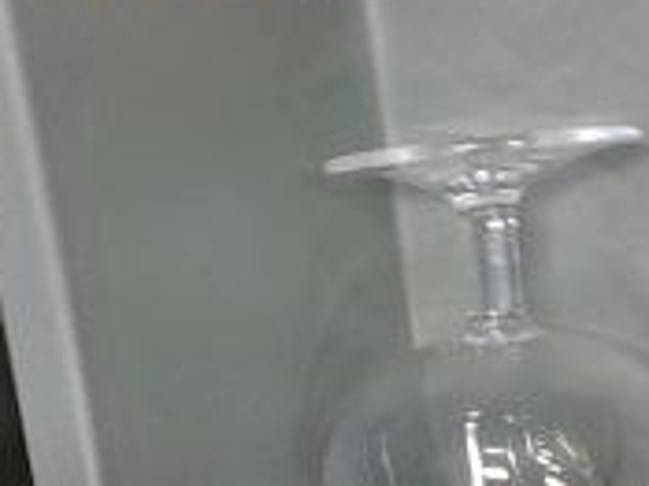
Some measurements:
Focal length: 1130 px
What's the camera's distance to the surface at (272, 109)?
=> 9.9 inches
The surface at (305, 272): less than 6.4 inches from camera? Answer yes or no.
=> No
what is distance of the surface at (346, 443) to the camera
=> 9.4 inches
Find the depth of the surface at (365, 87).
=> 11.2 inches
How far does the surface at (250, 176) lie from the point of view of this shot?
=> 9.6 inches
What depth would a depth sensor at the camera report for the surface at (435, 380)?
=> 9.4 inches
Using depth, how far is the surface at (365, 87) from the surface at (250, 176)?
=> 2.1 inches
